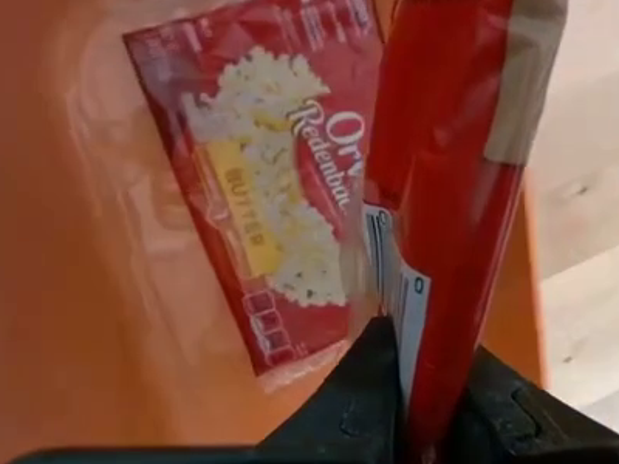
Range to pixel (222,150)?
Answer:
227 mm
Range to the flat red popcorn bag at (449,201)?
Answer:
62 mm
Range to pixel (469,327)?
Answer:
64 mm
